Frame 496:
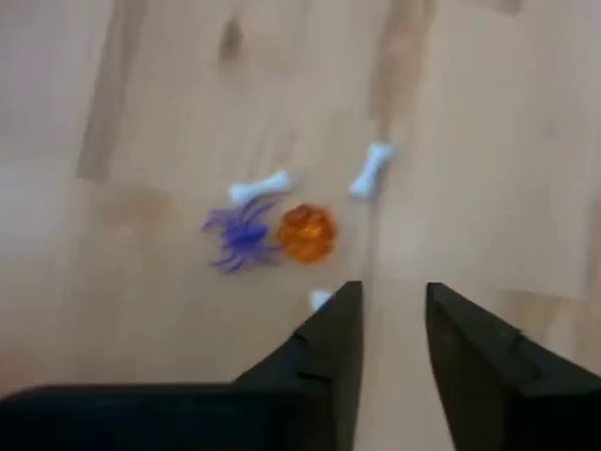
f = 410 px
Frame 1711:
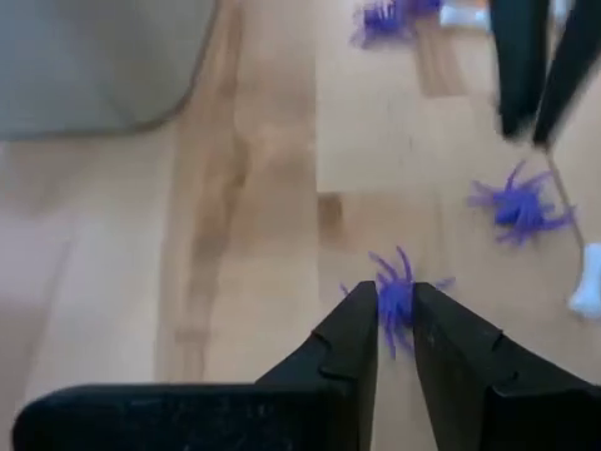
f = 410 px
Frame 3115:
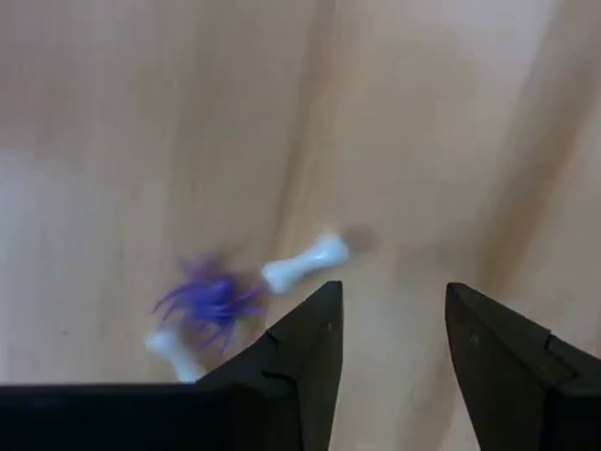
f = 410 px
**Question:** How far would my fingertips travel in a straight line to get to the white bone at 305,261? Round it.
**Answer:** About 0.03 m.

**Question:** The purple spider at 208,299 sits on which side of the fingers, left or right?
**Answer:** Should be left.

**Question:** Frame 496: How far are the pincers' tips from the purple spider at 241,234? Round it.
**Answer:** roughly 0.08 m

